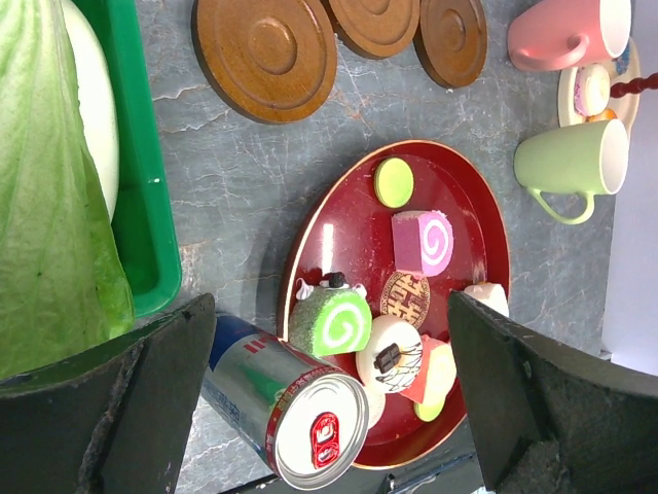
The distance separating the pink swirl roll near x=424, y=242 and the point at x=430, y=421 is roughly 20.5 centimeters.
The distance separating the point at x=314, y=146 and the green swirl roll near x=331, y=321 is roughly 13.7 centimeters.
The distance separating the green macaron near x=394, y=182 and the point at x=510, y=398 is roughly 28.1 centimeters.
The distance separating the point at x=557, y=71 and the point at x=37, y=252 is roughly 64.2 centimeters.
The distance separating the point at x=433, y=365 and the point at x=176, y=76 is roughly 31.2 centimeters.
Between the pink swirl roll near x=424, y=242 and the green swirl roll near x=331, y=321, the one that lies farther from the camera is the pink swirl roll.
